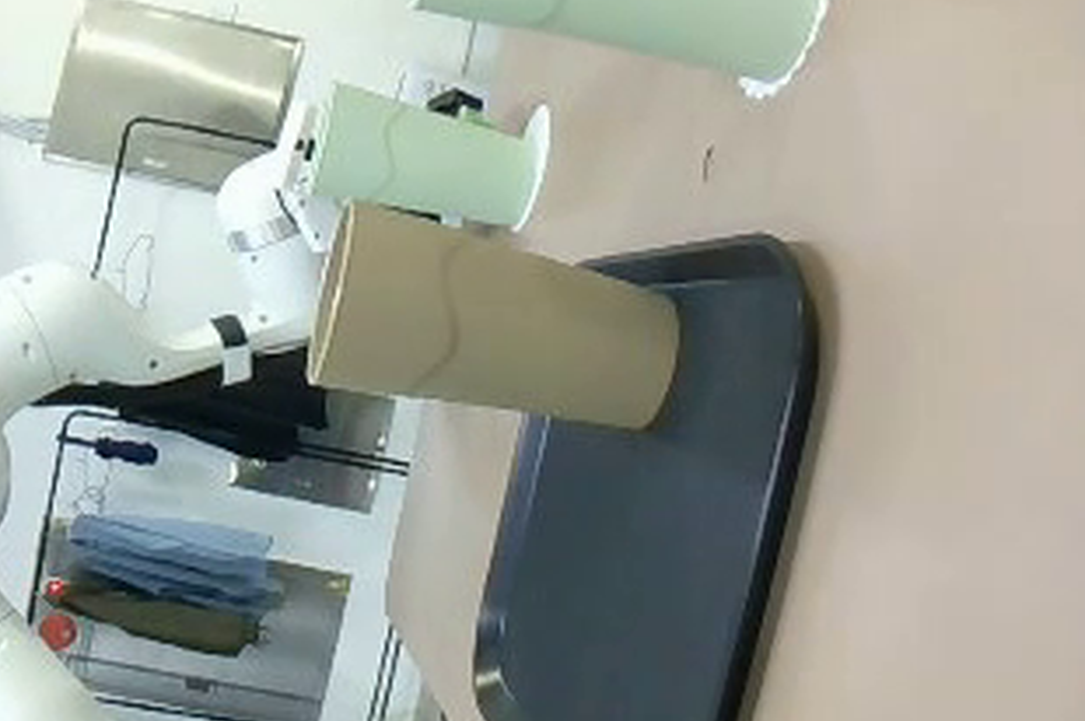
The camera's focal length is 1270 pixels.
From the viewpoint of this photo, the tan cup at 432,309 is 53.1 cm away.
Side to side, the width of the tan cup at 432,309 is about 6.9 cm.
